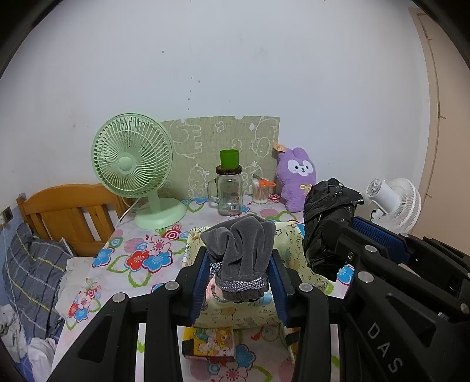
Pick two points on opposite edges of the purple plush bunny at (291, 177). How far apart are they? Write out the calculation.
Real span ≈ 13.4 cm
Edge pixels: (275, 178), (316, 176)
Span in pixels = sqrt((316 - 275)^2 + (178 - 176)^2) = 41 px
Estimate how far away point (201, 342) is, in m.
0.193
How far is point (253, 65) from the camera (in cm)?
45.1
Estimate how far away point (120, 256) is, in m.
0.366
